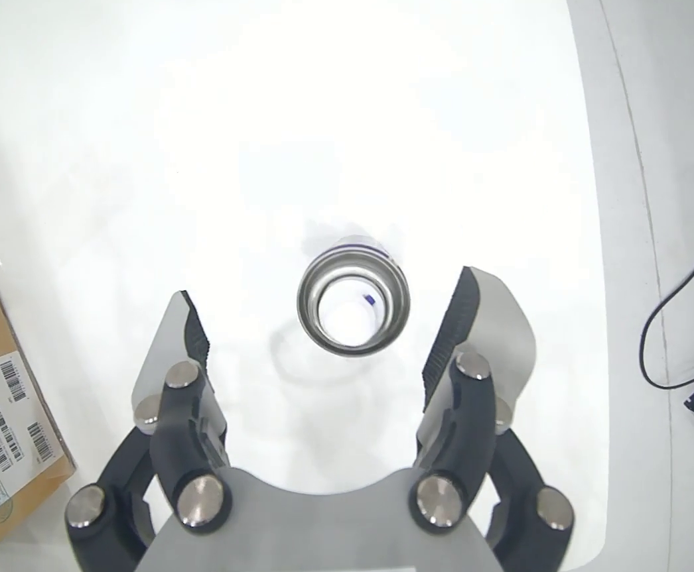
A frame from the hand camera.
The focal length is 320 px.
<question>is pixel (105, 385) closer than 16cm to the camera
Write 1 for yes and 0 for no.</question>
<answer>0</answer>
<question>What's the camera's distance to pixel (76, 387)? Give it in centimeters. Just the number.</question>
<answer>24.8</answer>
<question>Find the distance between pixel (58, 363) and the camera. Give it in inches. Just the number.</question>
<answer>9.6</answer>
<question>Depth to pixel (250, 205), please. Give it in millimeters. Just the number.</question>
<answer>209</answer>
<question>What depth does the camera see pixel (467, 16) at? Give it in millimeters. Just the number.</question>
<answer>178</answer>
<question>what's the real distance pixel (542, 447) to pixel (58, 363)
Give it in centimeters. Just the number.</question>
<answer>38.0</answer>
